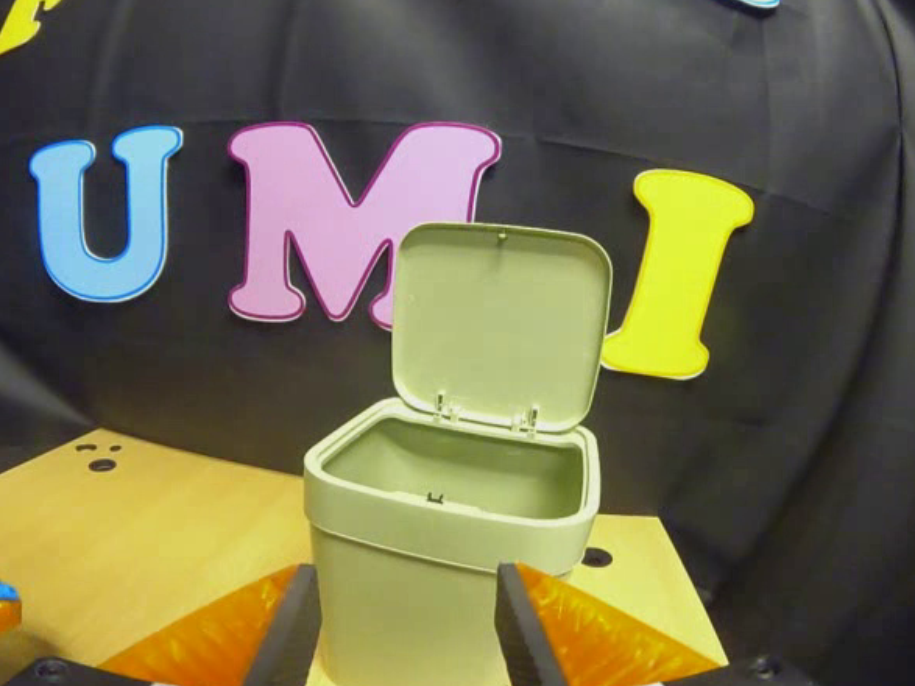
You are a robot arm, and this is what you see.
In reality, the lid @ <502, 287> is 19.3 centimeters wide.
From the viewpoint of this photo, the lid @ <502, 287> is 42.7 centimeters away.
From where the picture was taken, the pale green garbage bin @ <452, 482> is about 51.1 centimeters away.
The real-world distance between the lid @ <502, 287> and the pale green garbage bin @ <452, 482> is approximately 23.5 centimeters.
